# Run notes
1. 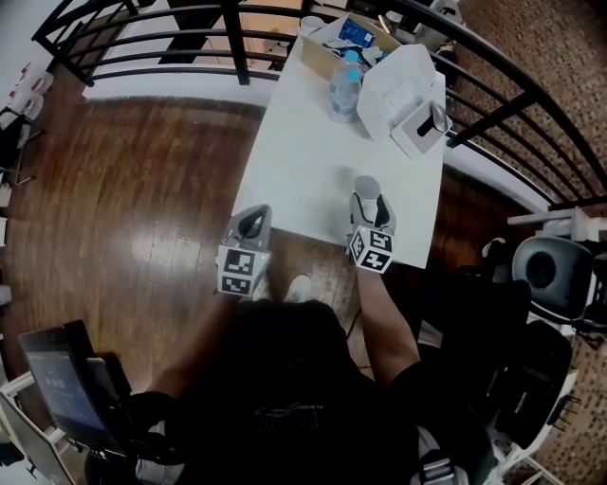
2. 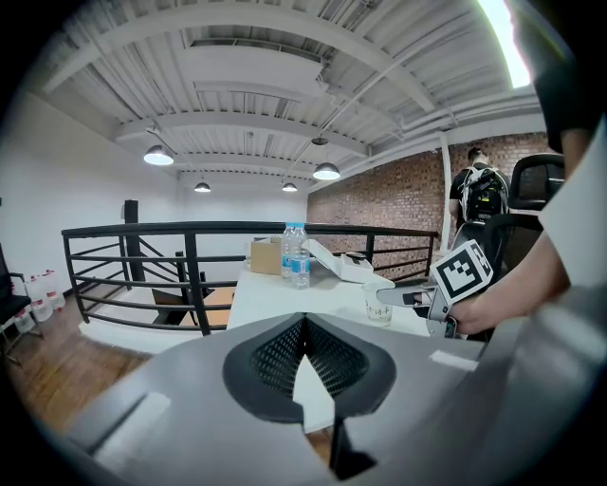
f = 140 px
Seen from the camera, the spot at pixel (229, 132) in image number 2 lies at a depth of 2.57 metres.
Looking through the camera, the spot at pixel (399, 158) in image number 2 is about 2.26 metres away.
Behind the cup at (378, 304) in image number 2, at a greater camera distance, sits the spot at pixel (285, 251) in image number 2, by 0.21 metres.
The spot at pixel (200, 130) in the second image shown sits 2.27 metres from the camera.
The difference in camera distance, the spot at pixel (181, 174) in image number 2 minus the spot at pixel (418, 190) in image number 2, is 2.30 metres.
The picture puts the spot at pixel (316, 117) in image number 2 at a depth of 2.18 metres.
